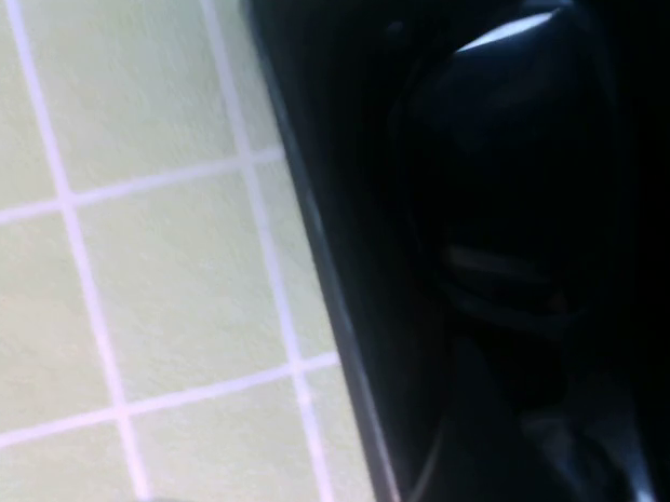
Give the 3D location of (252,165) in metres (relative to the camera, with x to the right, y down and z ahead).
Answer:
(-0.018, -0.019, 0.144)

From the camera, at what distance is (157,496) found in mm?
146

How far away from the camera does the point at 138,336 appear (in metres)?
0.144

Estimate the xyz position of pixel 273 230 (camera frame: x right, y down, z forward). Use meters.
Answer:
(-0.014, -0.005, 0.145)

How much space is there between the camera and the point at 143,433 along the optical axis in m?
0.145

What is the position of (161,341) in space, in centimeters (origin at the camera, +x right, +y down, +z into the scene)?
(-3.8, 2.0, 14.5)

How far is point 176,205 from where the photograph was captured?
14.4cm

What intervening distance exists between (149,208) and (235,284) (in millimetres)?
25

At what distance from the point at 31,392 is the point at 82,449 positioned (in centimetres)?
1.7

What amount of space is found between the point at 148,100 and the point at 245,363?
0.200 feet

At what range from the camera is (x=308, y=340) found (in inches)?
5.75

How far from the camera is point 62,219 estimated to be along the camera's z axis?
5.62 inches

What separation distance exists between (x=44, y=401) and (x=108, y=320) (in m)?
0.023

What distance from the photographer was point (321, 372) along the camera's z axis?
0.481 feet

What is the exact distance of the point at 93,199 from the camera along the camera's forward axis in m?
0.143

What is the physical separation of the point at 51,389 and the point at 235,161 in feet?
0.211

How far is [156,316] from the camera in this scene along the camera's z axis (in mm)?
144

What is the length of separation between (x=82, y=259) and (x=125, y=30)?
5.0 centimetres
